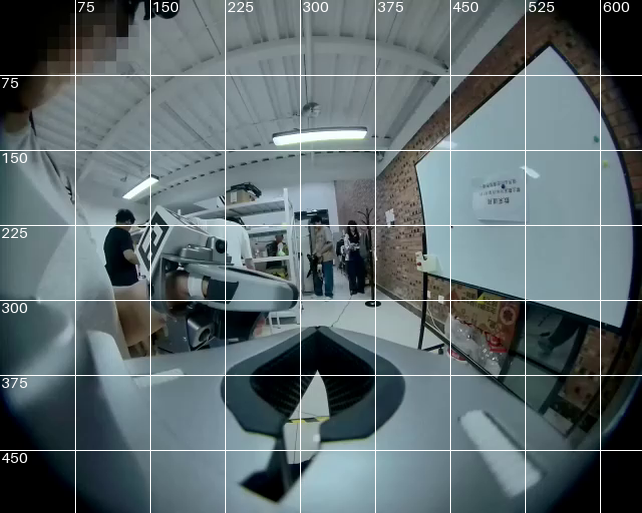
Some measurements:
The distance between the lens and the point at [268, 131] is 1.81 m.
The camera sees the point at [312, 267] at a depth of 2.86 m.
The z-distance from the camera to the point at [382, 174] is 2.53 m.
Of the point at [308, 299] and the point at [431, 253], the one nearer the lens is the point at [431, 253].
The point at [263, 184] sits 2.73 m from the camera.
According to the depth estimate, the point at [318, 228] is 2.83 m from the camera.
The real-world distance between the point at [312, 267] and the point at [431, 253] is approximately 2.15 m.
